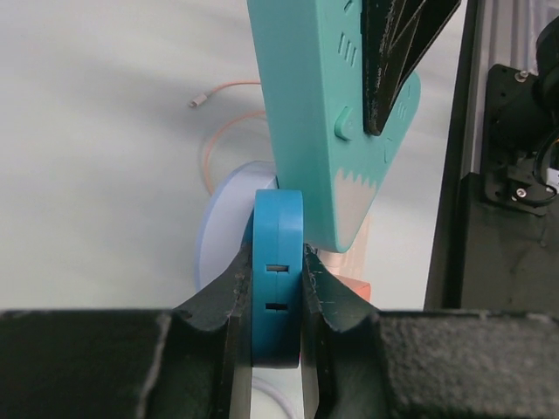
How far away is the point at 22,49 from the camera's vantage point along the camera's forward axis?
0.37 m

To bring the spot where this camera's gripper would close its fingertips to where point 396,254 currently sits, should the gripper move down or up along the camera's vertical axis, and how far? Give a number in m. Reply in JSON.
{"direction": "down", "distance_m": 0.029}

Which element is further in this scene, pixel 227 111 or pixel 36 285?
pixel 227 111

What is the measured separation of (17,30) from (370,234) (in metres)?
0.44

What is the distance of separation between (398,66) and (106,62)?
34.5 cm

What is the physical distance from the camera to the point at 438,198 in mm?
352

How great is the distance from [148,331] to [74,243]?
309 millimetres

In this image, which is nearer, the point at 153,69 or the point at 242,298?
the point at 242,298

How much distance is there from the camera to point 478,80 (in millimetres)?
418

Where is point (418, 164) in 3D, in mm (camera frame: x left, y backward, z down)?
(-149, -364, -43)

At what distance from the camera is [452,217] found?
1.161 feet

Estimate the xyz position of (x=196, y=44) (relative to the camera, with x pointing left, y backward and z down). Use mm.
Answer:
(98, -396, -187)

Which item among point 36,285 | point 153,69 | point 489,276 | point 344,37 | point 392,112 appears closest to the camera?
point 344,37

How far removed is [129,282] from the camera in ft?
0.94

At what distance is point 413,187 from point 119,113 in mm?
314

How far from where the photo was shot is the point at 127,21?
0.40 m

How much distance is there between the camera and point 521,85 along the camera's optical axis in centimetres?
40.6

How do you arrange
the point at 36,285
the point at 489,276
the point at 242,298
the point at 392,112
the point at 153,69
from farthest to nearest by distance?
the point at 153,69, the point at 489,276, the point at 36,285, the point at 392,112, the point at 242,298

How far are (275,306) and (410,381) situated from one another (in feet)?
0.25

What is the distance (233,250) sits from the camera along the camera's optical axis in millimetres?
151

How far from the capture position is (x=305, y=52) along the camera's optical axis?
0.12 metres

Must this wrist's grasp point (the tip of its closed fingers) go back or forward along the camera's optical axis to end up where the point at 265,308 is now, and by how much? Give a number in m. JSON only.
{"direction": "back", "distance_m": 0.041}

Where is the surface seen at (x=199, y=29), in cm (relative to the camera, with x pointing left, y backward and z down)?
(9.7, -40.6, -21.0)

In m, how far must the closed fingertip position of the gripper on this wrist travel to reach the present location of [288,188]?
0.03

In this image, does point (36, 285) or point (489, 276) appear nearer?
point (36, 285)

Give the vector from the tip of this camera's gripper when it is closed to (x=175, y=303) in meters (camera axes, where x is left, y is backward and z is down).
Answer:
(0.086, -0.134, 0.065)

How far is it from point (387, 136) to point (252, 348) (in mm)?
133
